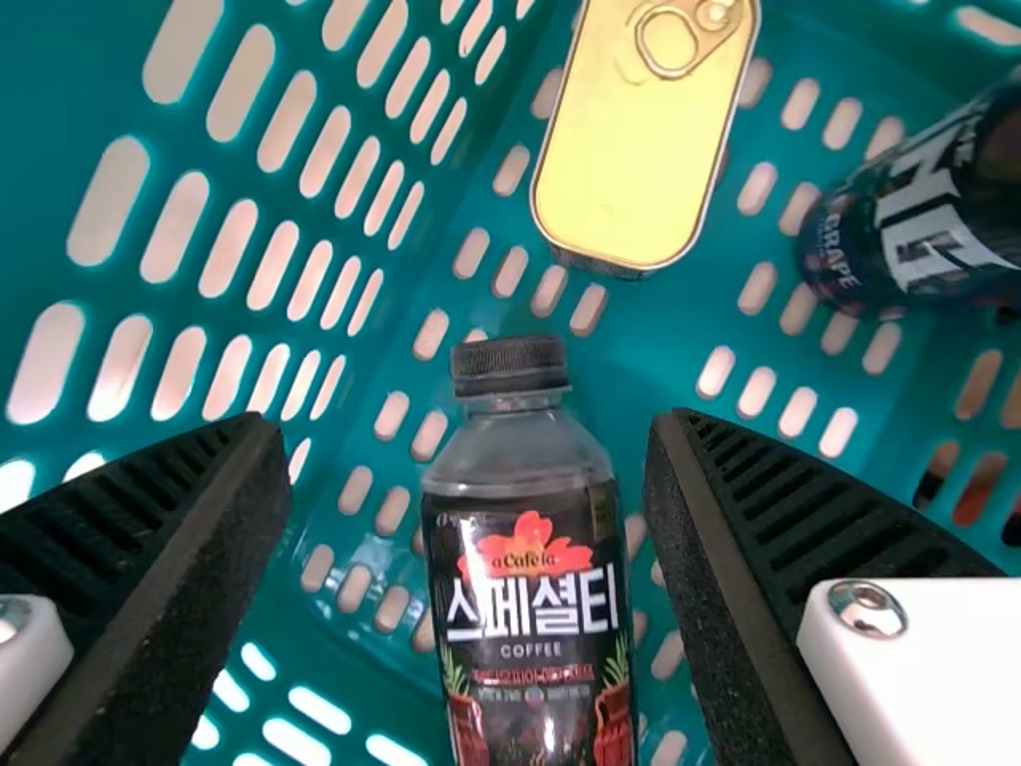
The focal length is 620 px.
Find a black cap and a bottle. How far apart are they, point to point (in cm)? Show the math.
Black cap: at (530, 363), depth ≈ 19.7 cm
Bottle: at (522, 525), depth ≈ 18.3 cm
Difference across the image ≈ 4.8 cm
Depth difference = 19.7 − 18.3 = 1.4 cm
Distance = √(difference across the image² + depth difference²) = √(4.8² + 1.4²) = 5.0 cm
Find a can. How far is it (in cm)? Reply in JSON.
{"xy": [919, 230], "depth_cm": 16.1}
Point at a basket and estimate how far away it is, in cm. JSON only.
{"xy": [264, 198], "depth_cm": 15.2}
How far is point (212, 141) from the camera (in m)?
0.13
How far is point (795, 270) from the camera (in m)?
0.24
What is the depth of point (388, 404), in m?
0.26
